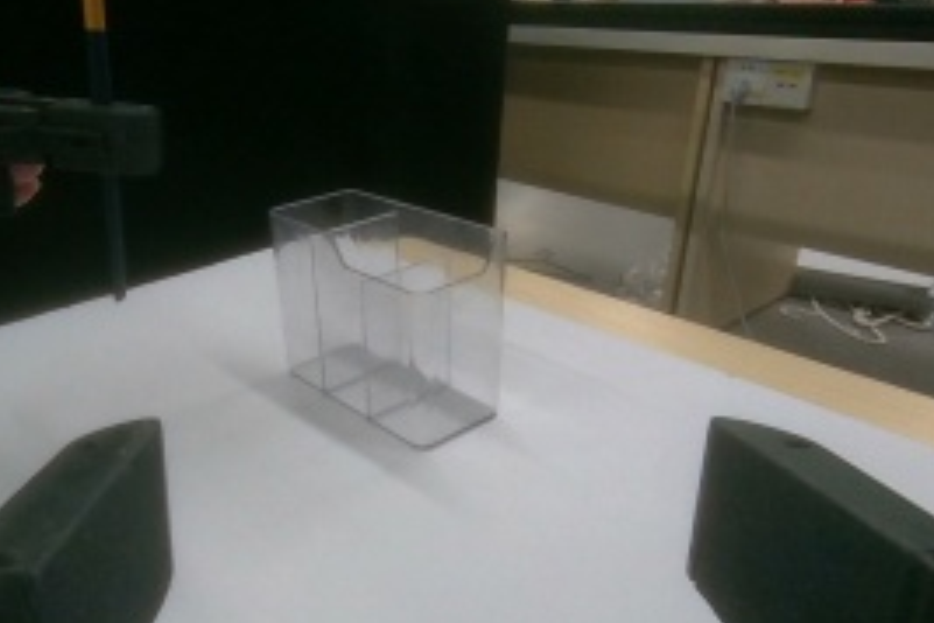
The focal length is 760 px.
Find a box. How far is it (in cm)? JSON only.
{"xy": [404, 379], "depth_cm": 38.1}
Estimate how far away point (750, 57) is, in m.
1.541
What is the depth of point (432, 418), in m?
0.389
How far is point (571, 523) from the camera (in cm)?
33.9
